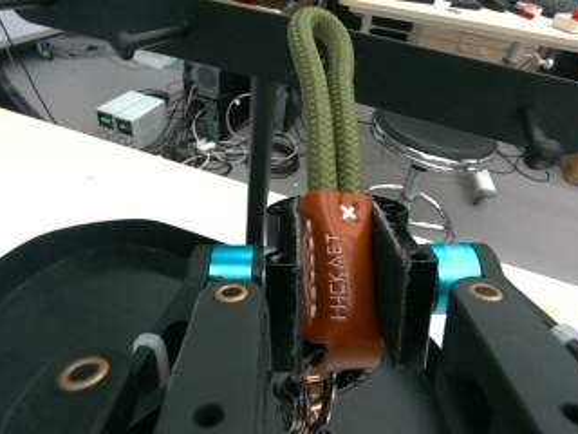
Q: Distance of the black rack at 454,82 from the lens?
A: 13.5 centimetres
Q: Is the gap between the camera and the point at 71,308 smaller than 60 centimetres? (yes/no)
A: yes
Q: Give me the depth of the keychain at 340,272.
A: 8.3 centimetres
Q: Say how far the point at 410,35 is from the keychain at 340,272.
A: 172.5 centimetres
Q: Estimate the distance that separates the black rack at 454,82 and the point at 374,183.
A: 147.0 centimetres
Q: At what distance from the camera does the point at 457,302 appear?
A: 6.6 centimetres
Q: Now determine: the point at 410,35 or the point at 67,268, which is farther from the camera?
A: the point at 410,35
